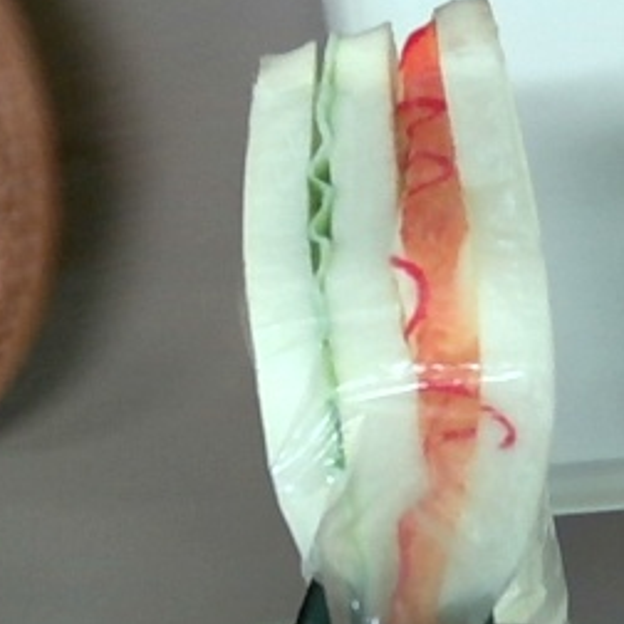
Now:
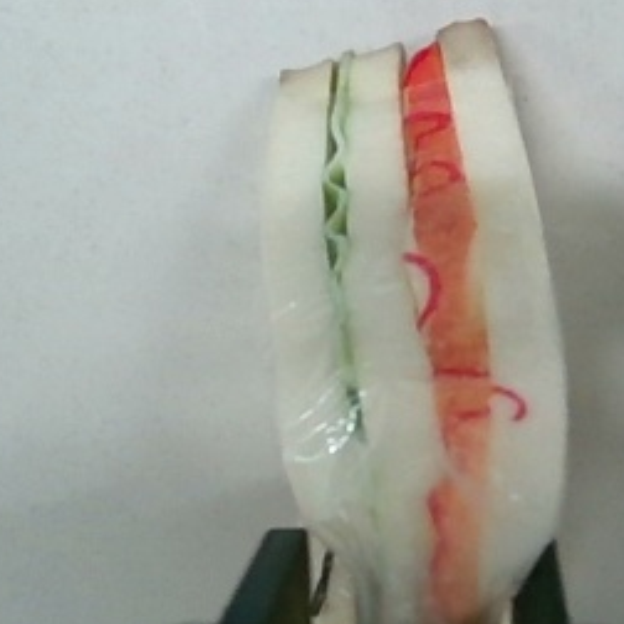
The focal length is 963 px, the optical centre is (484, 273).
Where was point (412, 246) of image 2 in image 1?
moved
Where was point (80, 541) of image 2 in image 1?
[608, 221]
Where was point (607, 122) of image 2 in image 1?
out of view
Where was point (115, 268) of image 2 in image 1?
out of view
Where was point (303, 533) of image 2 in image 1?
on the gripper
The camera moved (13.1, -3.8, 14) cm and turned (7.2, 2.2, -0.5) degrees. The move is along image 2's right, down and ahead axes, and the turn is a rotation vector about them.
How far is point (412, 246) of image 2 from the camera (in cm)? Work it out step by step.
In image 1: it moved, so can't triangulate
Depth by eye ≈ 15.5 cm
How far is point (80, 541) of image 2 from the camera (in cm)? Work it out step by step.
In image 1: (608, 221)
Lens distortion: small
With the camera's turn undone = (608, 221) rotated by (-7.2, -2.2, 0.5) degrees = (571, 343)
Parallax in x = 571 − 80 = 491 px
Pixels from centre = 571 − 484 = 87 px
Depth = (focal length × move right − pixels from centre × move ahead) ÷ parallax = (963 × 13.1 − 87 × 14) ÷ 491 = (12615.3 − 1218) ÷ 491 = 11397.3 ÷ 491 = 23.2 cm
